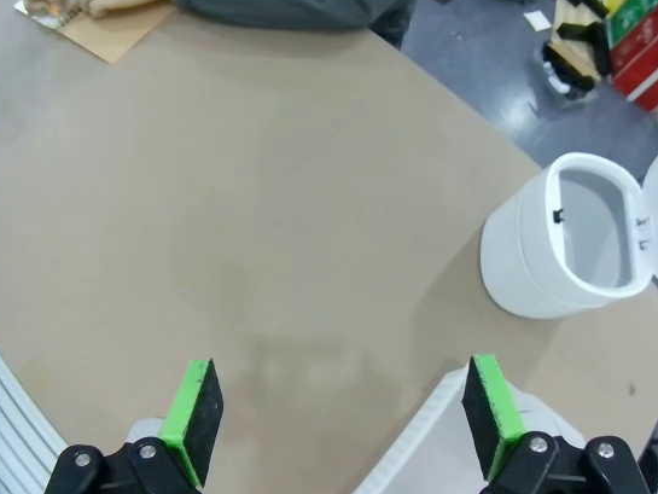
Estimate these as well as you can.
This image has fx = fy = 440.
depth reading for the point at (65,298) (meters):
0.400
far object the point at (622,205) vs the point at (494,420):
point at (622,205)
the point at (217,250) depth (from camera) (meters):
0.430
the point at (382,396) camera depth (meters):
0.406
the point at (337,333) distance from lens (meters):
0.419
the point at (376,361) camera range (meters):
0.415
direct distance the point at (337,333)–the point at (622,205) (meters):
0.312
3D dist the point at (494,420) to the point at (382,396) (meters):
0.324
